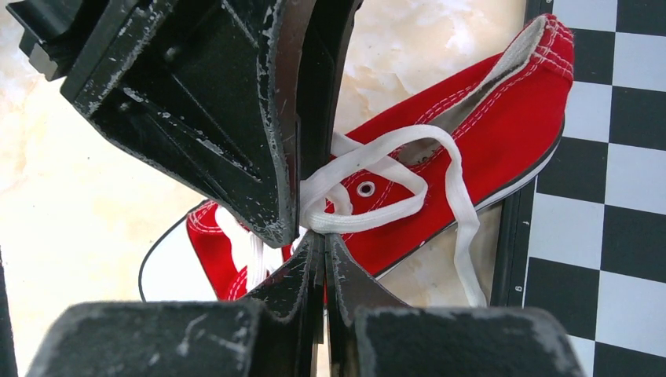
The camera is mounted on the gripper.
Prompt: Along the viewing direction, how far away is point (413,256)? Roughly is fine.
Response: Approx. 21 cm

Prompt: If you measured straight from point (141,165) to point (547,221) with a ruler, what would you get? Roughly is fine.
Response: Approx. 26 cm

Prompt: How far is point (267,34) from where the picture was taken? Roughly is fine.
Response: Approx. 8 cm

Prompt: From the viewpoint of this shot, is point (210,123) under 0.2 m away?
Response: Yep

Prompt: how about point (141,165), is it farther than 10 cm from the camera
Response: Yep

